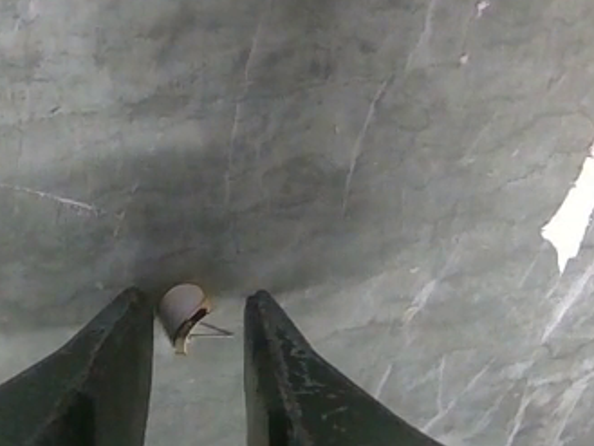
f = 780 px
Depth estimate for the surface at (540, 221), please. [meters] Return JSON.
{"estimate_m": 0.166}
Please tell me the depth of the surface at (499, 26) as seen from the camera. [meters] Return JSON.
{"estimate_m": 0.137}
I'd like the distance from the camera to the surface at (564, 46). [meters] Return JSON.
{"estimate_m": 0.143}
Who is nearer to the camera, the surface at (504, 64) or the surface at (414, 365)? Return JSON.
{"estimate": "surface at (504, 64)"}
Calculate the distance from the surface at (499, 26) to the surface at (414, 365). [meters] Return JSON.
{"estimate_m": 0.079}
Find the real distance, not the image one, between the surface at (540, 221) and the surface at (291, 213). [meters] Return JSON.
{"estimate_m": 0.054}
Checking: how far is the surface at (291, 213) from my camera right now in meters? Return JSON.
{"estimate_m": 0.148}
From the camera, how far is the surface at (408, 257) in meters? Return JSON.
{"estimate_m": 0.161}
